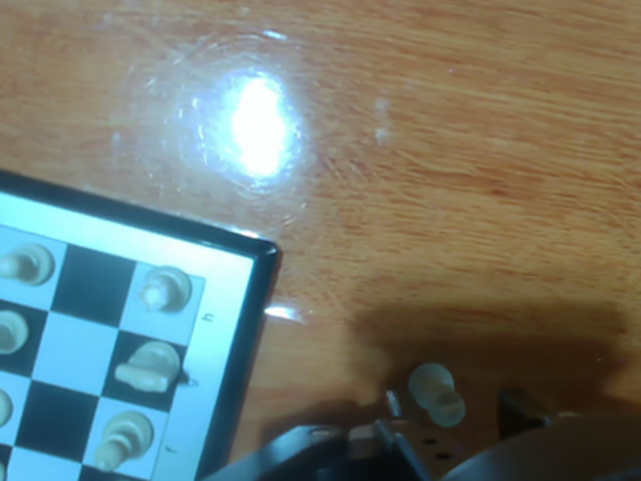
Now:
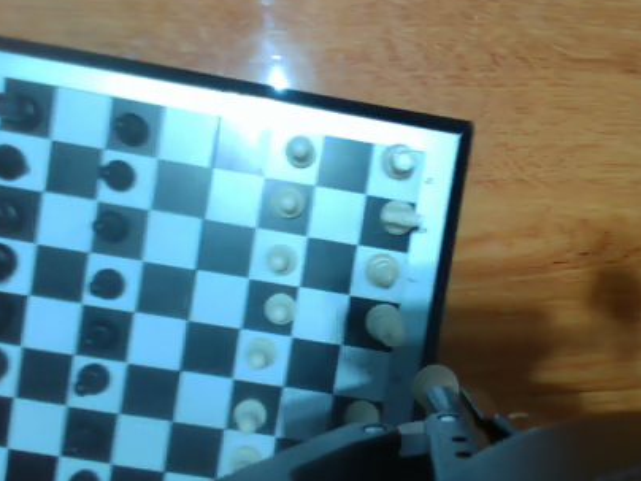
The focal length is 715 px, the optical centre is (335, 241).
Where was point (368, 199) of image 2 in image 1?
[121, 335]
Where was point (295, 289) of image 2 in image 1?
[8, 449]
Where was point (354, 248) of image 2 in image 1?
[95, 400]
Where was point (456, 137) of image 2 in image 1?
[249, 262]
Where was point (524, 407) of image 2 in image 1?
out of view
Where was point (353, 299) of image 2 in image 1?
[86, 469]
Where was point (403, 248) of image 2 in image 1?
[164, 405]
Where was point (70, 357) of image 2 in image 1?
out of view
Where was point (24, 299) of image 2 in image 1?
out of view
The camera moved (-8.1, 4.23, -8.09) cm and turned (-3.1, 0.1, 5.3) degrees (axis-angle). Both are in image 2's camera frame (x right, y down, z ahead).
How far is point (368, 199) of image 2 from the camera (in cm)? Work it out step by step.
Match in image 1: (121, 335)
Lens distortion: small
Corrected for the turn = (121, 335) rotated by (3.1, -0.1, -5.3) degrees = (129, 315)
Shift in x = 129 - 368 = -239 px
Pixels from centre = 129 - 335 = -206 px
Depth = (focal length × move right - pixels from centre × move ahead) / shift = (715 × (-8.1) - (-206) × (-8.09)) / (-239) = (-5791.5 - 1666.54) / (-239) = -7458.04 / (-239) = 31.2 cm
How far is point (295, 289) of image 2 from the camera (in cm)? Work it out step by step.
Match in image 1: (8, 449)
Lens distortion: small
Corrected for the turn = (8, 449) rotated by (3.1, -0.1, -5.3) degrees = (30, 437)
Shift in x = 30 - 295 = -265 px
Pixels from centre = 30 - 335 = -305 px
Depth = (focal length × move right - pixels from centre × move ahead) / shift = (715 × (-8.1) - (-305) × (-8.09)) / (-265) = (-5791.5 - 2467.45) / (-265) = -8258.95 / (-265) = 31.2 cm
